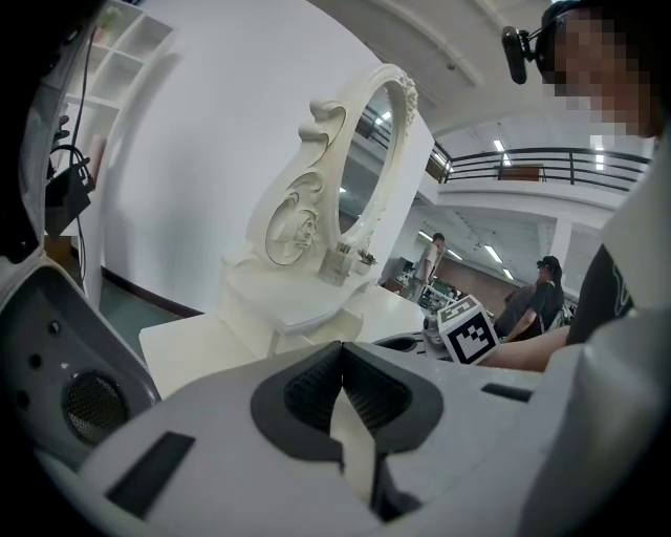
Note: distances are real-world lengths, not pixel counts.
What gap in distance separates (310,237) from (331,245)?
67mm

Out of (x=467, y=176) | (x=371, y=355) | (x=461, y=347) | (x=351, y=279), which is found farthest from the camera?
(x=467, y=176)

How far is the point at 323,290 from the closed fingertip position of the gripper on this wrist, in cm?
20.2

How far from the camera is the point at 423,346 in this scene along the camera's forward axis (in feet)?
0.648

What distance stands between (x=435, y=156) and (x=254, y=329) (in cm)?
419.8

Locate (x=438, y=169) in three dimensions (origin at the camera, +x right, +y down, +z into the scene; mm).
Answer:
(2213, -2117, 2792)

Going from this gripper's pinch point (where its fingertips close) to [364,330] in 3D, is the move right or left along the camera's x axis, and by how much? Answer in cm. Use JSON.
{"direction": "right", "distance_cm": 6.0}

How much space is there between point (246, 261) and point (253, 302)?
0.068 metres

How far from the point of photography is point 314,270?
36.3 centimetres

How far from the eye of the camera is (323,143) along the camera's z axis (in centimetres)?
22.9

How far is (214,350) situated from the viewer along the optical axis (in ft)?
0.571

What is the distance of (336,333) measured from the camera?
0.308 m

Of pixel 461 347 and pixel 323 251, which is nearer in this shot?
pixel 461 347

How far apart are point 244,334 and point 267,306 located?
0.072 metres

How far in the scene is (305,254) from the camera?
0.344 metres

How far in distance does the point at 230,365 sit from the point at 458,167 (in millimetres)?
4413

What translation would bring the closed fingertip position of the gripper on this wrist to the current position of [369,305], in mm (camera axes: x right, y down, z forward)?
(110, 91, 452)

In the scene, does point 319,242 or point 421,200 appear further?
point 421,200

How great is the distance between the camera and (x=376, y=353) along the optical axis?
8.2 cm

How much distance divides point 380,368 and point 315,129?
31.1 centimetres

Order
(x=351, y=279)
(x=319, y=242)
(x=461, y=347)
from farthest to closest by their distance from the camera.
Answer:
(x=351, y=279) > (x=319, y=242) > (x=461, y=347)

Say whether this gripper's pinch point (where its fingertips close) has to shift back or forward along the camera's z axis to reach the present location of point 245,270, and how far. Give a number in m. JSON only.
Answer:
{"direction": "forward", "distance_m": 0.109}

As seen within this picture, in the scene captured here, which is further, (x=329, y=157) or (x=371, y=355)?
(x=329, y=157)

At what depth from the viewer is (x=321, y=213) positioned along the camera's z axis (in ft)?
1.072

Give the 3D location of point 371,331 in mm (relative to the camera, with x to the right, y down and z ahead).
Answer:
(90, 172, 392)

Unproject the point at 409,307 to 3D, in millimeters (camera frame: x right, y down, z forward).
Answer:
(374, 216, 766)

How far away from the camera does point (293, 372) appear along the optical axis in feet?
0.207
